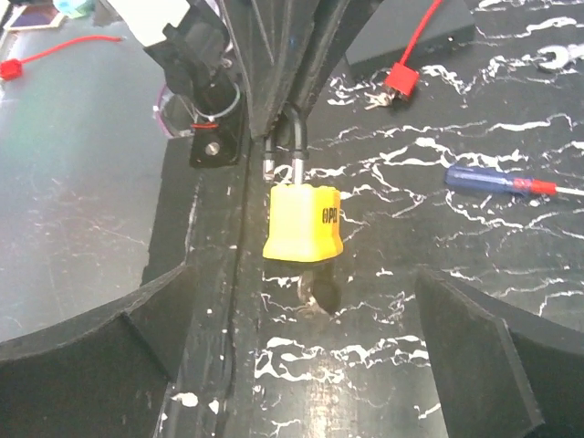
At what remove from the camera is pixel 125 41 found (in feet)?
2.318

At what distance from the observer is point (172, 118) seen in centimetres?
58.6

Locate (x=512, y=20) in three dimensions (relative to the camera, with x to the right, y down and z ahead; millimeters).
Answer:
(274, -247, 477)

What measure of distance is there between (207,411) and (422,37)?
0.489m

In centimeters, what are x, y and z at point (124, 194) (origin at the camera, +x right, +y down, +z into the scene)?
(-22.8, -3.3, 55.0)

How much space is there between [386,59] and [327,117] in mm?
103

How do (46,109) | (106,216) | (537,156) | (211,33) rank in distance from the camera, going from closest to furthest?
(537,156), (211,33), (106,216), (46,109)

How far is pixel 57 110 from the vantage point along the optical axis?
68.0cm

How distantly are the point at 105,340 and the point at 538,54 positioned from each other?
0.532m

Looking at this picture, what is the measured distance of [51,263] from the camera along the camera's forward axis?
1.767 ft

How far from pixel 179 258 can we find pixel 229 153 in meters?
0.149

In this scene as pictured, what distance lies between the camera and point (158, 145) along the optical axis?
57.1cm

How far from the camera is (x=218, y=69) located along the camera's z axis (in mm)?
501

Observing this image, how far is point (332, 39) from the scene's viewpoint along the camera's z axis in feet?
0.588

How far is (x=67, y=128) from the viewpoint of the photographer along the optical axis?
0.652m

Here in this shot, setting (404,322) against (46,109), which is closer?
(404,322)

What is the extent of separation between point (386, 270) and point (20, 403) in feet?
1.190

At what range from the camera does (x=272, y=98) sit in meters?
0.186

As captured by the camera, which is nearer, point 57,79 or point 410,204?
point 410,204

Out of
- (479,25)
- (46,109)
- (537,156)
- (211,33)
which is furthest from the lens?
(46,109)

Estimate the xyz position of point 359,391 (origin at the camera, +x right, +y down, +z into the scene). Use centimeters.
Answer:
(6.3, 15.8, 35.8)

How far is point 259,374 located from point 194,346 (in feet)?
0.272
